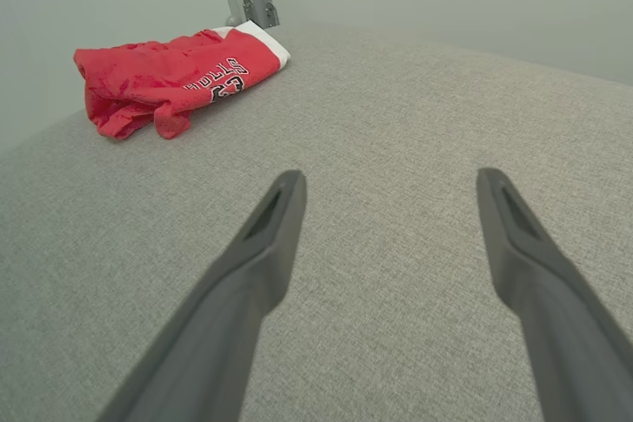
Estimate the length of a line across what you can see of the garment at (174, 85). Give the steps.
Real span ≈ 18.4 cm
Edges: (85, 100), (283, 67)
Apparent span = √((283 − 85)² + (100 − 67)²) = 201 px
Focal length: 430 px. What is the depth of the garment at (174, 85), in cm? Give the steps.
Distance from the camera = focal length × real span ÷ apparent span = 430 × 18.4 ÷ 201 = 39.4 cm
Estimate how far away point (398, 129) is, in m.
0.347
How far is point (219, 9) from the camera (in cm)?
96.2
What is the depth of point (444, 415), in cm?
18.4
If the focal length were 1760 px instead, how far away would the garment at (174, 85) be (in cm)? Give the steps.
Distance from the camera = focal length × real span ÷ apparent span = 1760 × 18.4 ÷ 201 = 161.1 cm
